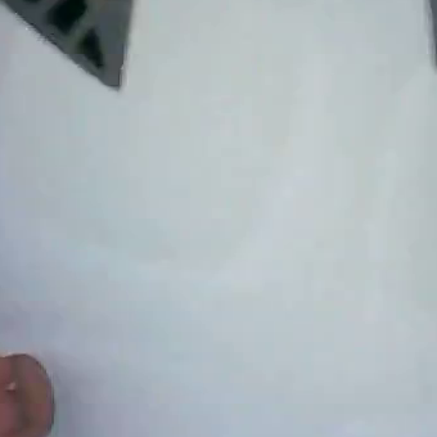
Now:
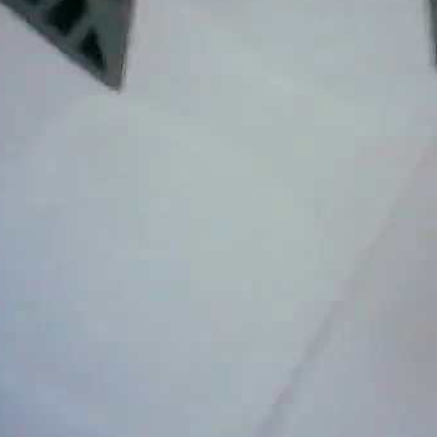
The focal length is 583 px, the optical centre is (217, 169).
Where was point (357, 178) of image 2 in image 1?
[198, 174]
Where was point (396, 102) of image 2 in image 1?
[210, 95]
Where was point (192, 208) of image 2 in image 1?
[57, 253]
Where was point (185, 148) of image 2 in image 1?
[33, 200]
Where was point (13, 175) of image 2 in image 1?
out of view
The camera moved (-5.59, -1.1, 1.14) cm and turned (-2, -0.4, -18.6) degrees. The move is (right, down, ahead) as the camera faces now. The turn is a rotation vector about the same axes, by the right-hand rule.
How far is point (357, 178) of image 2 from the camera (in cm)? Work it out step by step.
Match in image 1: (198, 174)
Lens distortion: small
Corrected for the turn = (198, 174) rotated by (2, 0.4, 18.6) degrees = (205, 148)
Parallax in x = 205 − 357 = -152 px
Pixels from centre = 205 − 217 = -12 px
Depth = (focal length × move right − pixels from centre × move ahead) ÷ parallax = (583 × (-5.59) − (-12) × 1.14) ÷ (-152) = (-3258.97 − (-13.68)) ÷ (-152) = -3245.29 ÷ (-152) = 21.4 cm
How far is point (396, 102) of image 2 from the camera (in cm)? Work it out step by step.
Match in image 1: (210, 95)
Lens distortion: small
Corrected for the turn = (210, 95) rotated by (2, 0.4, 18.6) degrees = (241, 77)
Parallax in x = 241 − 396 = -155 px
Pixels from centre = 241 − 217 = 24 px
Depth = (focal length × move right − pixels from centre × move ahead) ÷ parallax = (583 × (-5.59) − 24 × 1.14) ÷ (-155) = (-3258.97 − 27.36) ÷ (-155) = -3286.33 ÷ (-155) = 21.2 cm
